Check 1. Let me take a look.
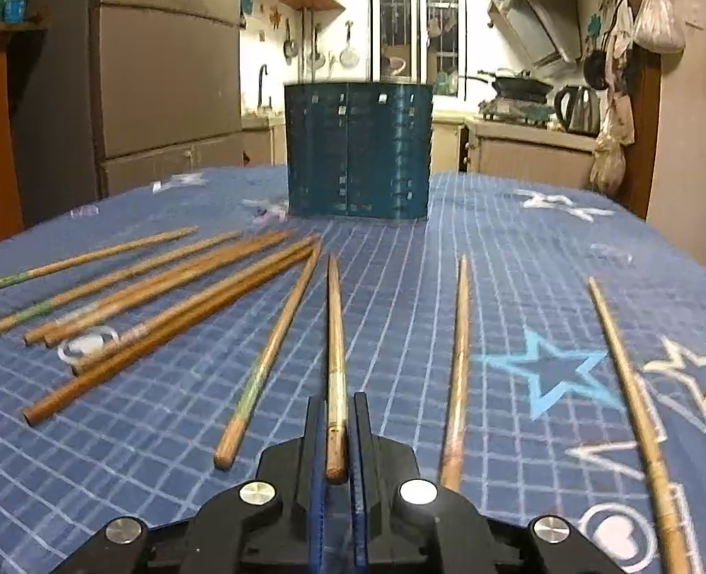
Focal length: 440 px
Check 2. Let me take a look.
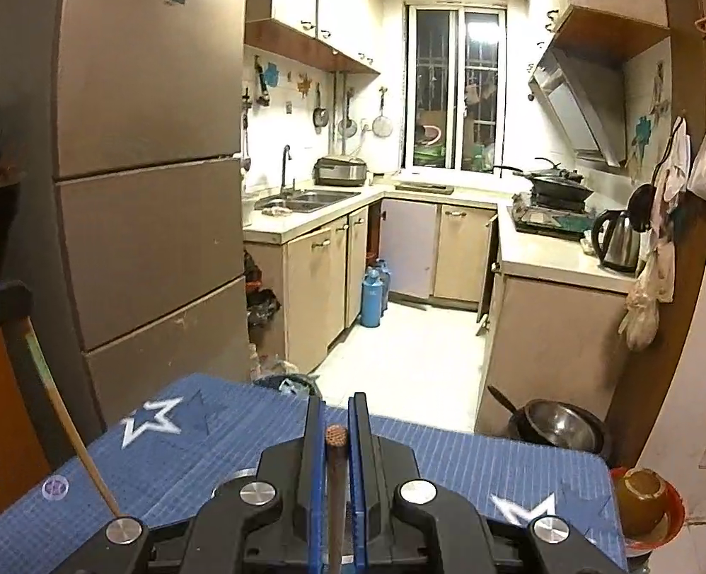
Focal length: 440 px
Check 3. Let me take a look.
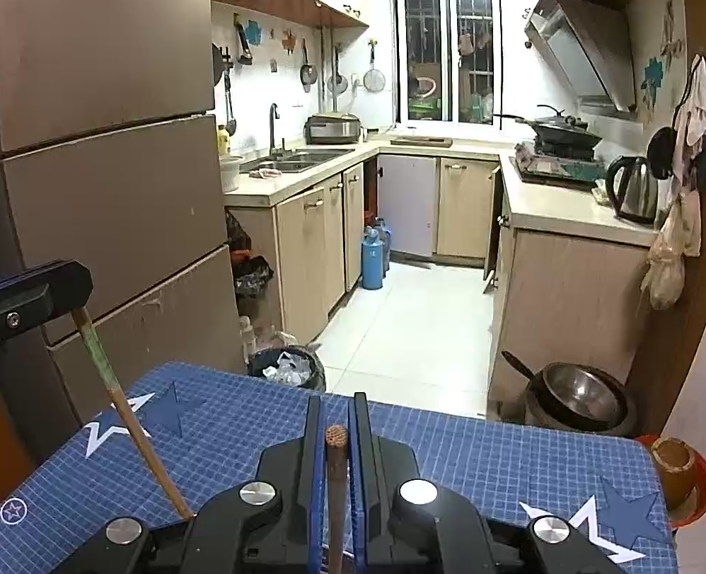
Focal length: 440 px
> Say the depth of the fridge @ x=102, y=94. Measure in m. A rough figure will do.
0.65 m
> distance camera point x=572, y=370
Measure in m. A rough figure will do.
1.31 m
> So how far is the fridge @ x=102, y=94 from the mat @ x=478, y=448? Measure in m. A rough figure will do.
0.84 m
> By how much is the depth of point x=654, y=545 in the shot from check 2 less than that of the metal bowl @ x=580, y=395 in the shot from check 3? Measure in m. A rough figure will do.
0.42 m
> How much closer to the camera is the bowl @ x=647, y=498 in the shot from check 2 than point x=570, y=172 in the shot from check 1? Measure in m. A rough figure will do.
0.52 m
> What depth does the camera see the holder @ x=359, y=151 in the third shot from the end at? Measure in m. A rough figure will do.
0.40 m
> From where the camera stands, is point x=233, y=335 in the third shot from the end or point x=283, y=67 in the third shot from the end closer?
point x=233, y=335 in the third shot from the end
